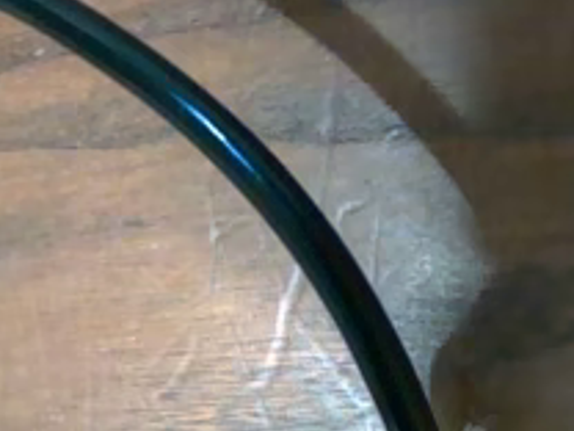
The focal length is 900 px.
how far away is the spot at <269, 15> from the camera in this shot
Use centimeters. 9.2 centimetres.
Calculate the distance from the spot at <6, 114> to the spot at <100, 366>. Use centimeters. Somewhere around 3.3 centimetres.
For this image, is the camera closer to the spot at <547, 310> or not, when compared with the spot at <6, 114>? yes
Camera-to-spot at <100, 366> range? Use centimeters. I'd estimate 11.9 centimetres.
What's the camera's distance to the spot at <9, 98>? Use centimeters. Close to 11.0 centimetres.
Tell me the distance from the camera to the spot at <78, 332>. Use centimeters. The spot at <78, 332> sits about 11.9 centimetres away.
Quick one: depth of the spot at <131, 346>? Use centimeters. Around 11.6 centimetres.
